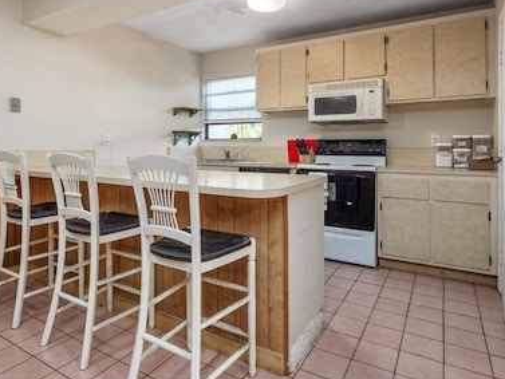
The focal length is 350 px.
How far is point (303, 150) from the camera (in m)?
4.320
